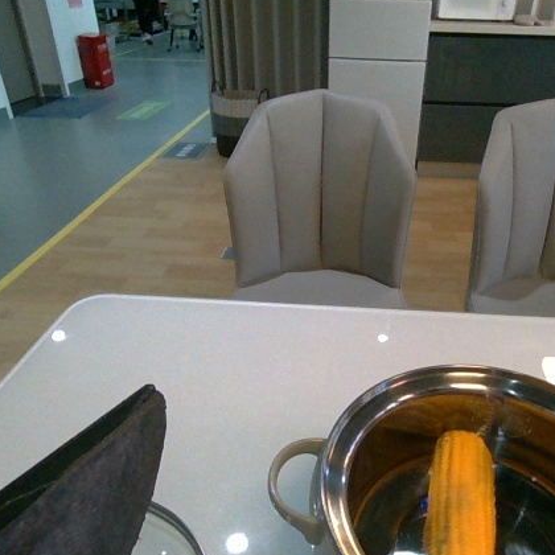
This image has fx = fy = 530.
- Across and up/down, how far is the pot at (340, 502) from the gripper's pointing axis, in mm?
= left: 3, down: 219
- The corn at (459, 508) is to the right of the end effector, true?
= Yes
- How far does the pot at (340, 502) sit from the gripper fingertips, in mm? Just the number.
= 268
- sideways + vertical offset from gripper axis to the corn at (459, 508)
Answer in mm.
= right: 74, down: 219
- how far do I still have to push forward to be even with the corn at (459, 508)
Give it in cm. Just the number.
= 14.8
